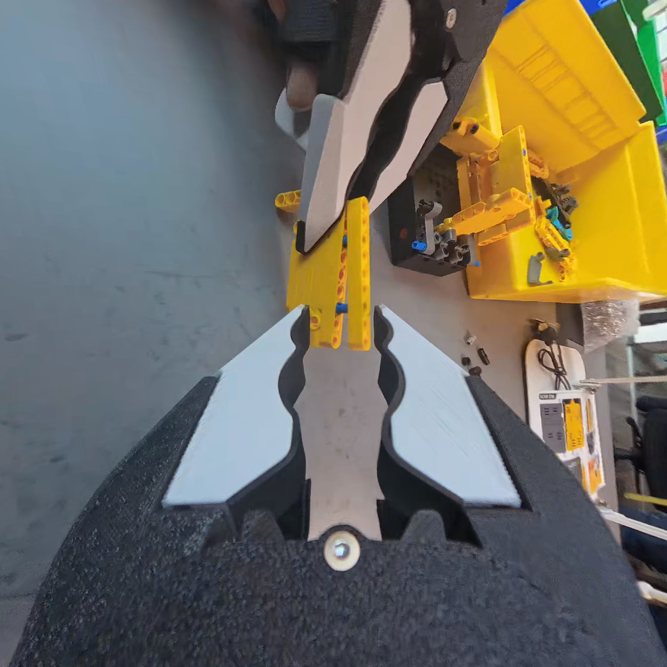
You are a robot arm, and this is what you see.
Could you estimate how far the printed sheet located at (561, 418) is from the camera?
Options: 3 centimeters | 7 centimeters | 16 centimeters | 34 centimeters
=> 34 centimeters
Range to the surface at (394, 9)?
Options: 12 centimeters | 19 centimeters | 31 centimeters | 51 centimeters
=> 12 centimeters
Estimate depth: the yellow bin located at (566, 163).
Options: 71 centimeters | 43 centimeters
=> 43 centimeters
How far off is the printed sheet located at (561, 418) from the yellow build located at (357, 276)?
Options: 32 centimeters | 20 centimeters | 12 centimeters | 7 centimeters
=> 32 centimeters
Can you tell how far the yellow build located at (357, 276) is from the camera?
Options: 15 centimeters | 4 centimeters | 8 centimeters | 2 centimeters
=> 15 centimeters
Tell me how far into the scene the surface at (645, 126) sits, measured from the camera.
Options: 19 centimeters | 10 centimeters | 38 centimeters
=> 38 centimeters
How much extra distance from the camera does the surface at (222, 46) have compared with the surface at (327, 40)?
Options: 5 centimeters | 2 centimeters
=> 5 centimeters
